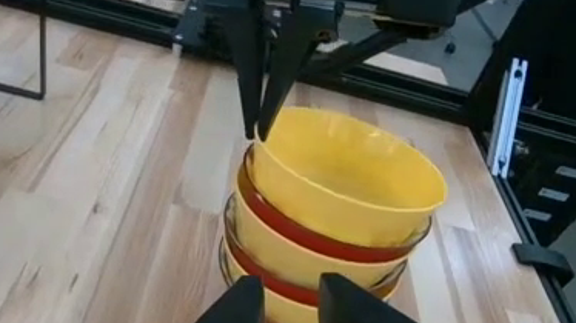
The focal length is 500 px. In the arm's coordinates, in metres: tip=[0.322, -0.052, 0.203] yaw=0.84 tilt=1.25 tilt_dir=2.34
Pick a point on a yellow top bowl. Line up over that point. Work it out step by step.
Yellow top bowl: pixel (341, 174)
Where the gripper would land: below the picture
Error right in the picture ~ 0.069 m
Error up in the picture ~ 0.200 m
Picture right, in the arm's axes = (cos(yaw), sin(yaw)) = (cos(0.84), sin(0.84)) = (0.667, 0.745)
Picture up, in the arm's axes = (-sin(yaw), cos(yaw)) = (-0.745, 0.667)
Move = error right * picture right + error up * picture up = 0.069 * (0.667, 0.745) + 0.200 * (-0.745, 0.667) = (-0.103, 0.185) m
Target = tip + move = (0.322, -0.052) + (-0.103, 0.185) = (0.219, 0.133) m
Length of the move = sqrt((-0.103)**2 + 0.185**2) = 0.212 m
Lined up to begin with (within 0.02 m)? 0.212 >= 0.02, so no
